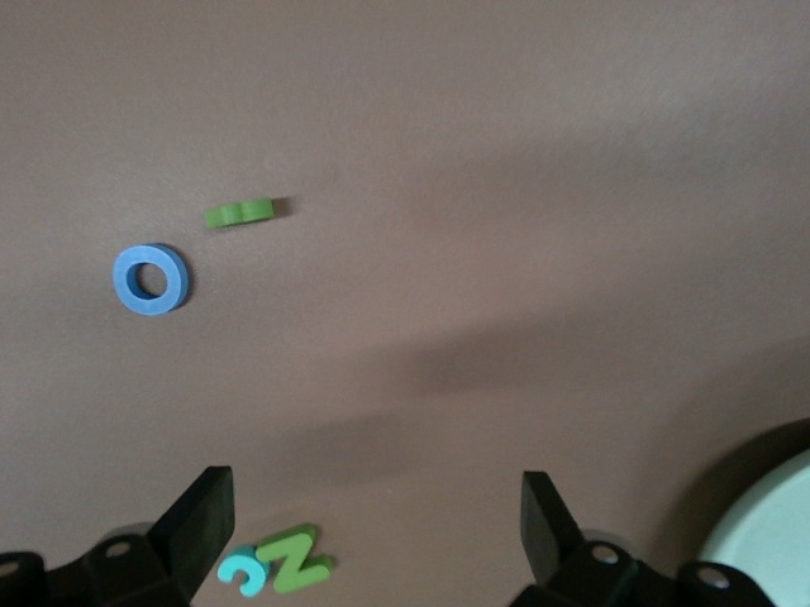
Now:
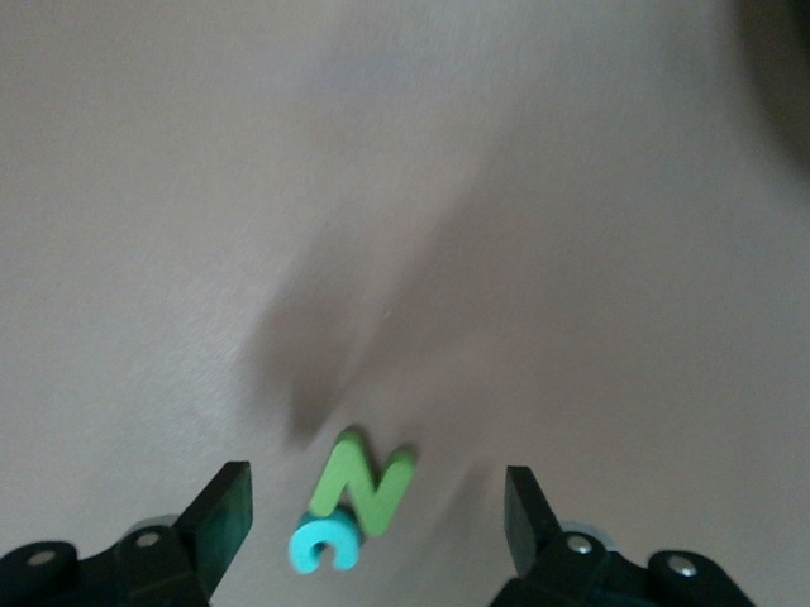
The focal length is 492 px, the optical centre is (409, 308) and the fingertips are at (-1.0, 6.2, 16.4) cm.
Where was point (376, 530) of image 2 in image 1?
[279, 589]
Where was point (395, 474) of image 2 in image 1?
[317, 570]
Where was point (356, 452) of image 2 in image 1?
[310, 543]
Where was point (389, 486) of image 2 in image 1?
[308, 573]
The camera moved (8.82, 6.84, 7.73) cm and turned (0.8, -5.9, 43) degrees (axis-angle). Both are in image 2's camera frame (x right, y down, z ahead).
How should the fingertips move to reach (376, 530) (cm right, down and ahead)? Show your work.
Same point in image 1: (279, 589)
Lens distortion: small
Corrected for the turn = (279, 589) rotated by (-0.8, 5.9, -43) degrees = (556, 593)
Parallax in x = 556 − 376 = 180 px
Pixels from centre = 556 − 409 = 147 px
Depth = (focal length × move right − pixels from centre × move ahead) ÷ parallax = (492 × 8.82 − 147 × 7.73) ÷ 180 = (4339.44 − 1136.31) ÷ 180 = 3203.13 ÷ 180 = 17.8 cm
Right of the camera = (x − centre x) × depth ÷ focal length = (376 − 409) × 17.8 ÷ 492 = -1.2 cm
Down from the camera = (y − centre y) × depth ÷ focal length = (530 − 308) × 17.8 ÷ 492 = 8.0 cm
Offset = (right, down, depth) − fingertips = (-1.2, 8.0, 17.8) − (-1.0, 6.2, 16.4) = (-0.2, 1.8, 1.4) cm
Between the fingers? no
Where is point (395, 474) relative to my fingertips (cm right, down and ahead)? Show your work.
Same point in image 1: (317, 570)
Lens distortion: small
Corrected for the turn = (317, 570) rotated by (-0.8, 5.9, -43) degrees = (571, 554)
Parallax in x = 571 − 395 = 176 px
Pixels from centre = 571 − 409 = 162 px
Depth = (focal length × move right − pixels from centre × move ahead) ÷ parallax = (492 × 8.82 − 162 × 7.73) ÷ 176 = (4339.44 − 1252.26) ÷ 176 = 3087.18 ÷ 176 = 17.5 cm
Right of the camera = (x − centre x) × depth ÷ focal length = (395 − 409) × 17.5 ÷ 492 = -0.5 cm
Down from the camera = (y − centre y) × depth ÷ focal length = (474 − 308) × 17.5 ÷ 492 = 5.9 cm
Offset = (right, down, depth) − fingertips = (-0.5, 5.9, 17.5) − (-1.0, 6.2, 16.4) = (0.5, -0.3, 1.1) cm
Between the fingers? maybe
